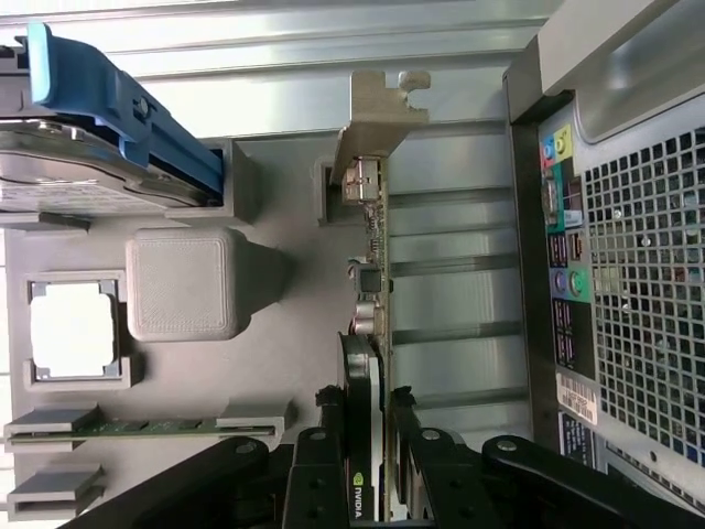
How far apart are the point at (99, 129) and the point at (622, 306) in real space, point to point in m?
0.198 m.
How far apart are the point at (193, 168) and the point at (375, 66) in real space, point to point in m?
0.139 m.
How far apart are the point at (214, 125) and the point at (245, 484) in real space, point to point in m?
0.216 m.
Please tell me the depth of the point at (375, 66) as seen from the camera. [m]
0.255 m.
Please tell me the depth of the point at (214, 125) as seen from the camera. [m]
0.255 m.
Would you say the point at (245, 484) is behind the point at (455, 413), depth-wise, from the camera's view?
No.
